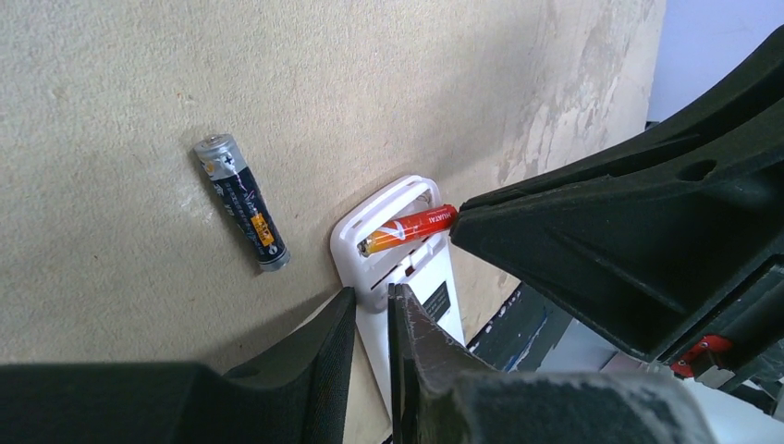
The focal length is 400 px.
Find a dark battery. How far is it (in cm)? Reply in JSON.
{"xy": [216, 150], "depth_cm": 9.9}
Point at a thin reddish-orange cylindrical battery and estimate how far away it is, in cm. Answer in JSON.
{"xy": [407, 228], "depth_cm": 15.4}
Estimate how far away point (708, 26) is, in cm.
52.0
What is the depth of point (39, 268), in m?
0.084
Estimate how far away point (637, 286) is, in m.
0.129
